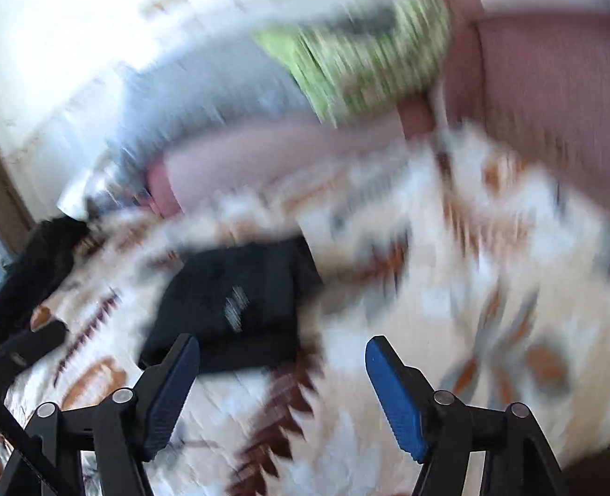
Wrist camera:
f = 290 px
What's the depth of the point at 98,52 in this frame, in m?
0.670 meters.
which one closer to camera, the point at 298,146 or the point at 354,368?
The point at 354,368.
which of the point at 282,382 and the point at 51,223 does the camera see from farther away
The point at 51,223.
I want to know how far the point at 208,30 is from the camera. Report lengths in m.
0.703 meters.
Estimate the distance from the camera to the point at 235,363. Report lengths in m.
0.244 meters.
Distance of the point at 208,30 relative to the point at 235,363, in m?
0.976 meters.
